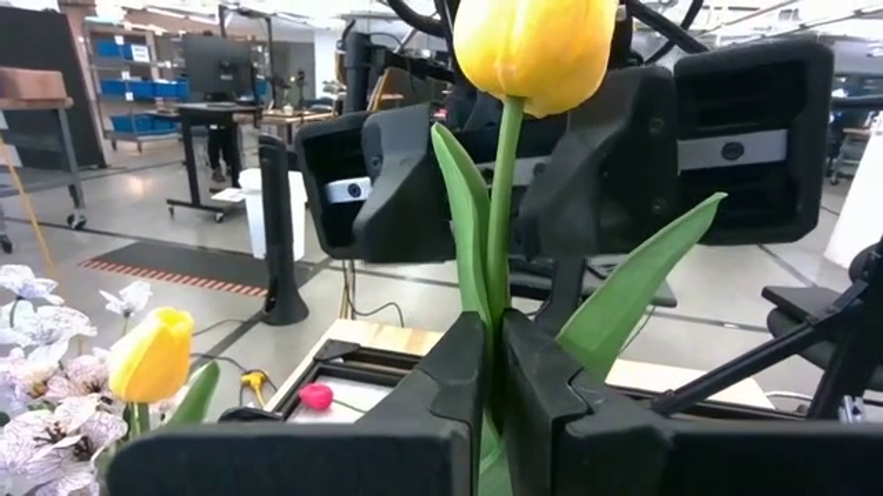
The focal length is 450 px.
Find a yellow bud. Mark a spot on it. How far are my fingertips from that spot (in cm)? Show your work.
Where the fingertips would meet: pixel (486, 330), depth ~ 11.0 cm
Yellow bud: pixel (531, 43), depth ~ 9.5 cm
Forward = object depth - fingertip depth = 9.5 - 11.0 = -1.5 cm
Right of the fingertips ~ 0.8 cm
Down from the fingertips ~ -6.4 cm
Distance = sqrt(forward**2 + right**2 + down**2) = sqrt((-1.5)**2 + 0.8**2 + (-6.4)**2) = 6.6 cm
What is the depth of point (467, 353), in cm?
8.1
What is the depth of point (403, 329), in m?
0.852
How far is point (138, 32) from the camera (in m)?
4.837
